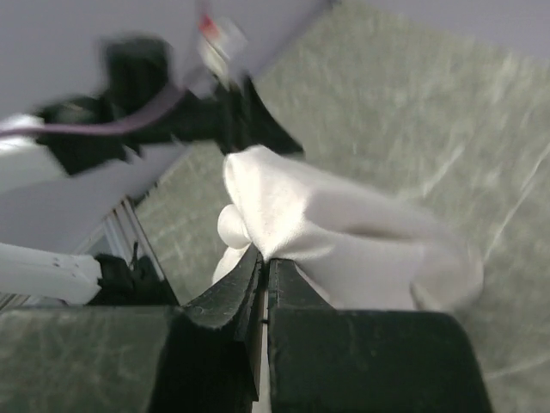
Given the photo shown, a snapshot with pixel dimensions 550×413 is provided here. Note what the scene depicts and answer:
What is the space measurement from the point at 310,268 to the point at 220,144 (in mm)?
305

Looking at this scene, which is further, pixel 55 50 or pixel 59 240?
pixel 59 240

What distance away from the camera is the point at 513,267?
1.379ft

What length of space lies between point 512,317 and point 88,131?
0.516 metres

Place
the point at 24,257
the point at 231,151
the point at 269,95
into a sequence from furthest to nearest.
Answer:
the point at 269,95 > the point at 24,257 > the point at 231,151

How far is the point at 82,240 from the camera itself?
838mm

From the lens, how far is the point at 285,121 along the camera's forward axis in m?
0.700

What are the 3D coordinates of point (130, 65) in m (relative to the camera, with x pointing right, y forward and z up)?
(-0.145, 0.322, 0.133)

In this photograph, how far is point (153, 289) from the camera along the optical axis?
641mm

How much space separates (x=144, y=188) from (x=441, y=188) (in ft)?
2.231

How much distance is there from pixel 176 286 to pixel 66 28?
0.497m

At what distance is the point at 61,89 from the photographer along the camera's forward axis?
0.622 meters

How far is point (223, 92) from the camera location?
0.390 m

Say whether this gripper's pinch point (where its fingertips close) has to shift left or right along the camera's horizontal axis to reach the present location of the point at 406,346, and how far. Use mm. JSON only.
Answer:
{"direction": "right", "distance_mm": 17}

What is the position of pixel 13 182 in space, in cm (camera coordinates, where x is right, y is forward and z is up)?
(-28.4, 35.3, 2.3)

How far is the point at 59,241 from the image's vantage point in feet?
2.645

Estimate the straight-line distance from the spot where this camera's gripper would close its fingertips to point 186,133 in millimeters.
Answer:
264

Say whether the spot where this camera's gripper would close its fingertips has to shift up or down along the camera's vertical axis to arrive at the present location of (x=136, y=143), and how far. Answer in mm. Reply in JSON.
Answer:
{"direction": "up", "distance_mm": 84}

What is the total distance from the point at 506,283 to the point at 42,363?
497 millimetres

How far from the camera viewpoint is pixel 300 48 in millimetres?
772

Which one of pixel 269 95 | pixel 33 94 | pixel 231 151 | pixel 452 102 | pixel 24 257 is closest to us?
pixel 231 151

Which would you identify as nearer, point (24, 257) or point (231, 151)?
point (231, 151)

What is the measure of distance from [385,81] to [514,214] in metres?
0.325

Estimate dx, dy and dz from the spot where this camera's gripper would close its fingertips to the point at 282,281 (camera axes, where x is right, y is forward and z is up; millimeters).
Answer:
(5, -55, -3)

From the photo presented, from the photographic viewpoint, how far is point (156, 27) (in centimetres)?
65.0

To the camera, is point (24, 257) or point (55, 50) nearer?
point (24, 257)

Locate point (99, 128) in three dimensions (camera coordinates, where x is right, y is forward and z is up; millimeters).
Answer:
(-181, 332, 76)
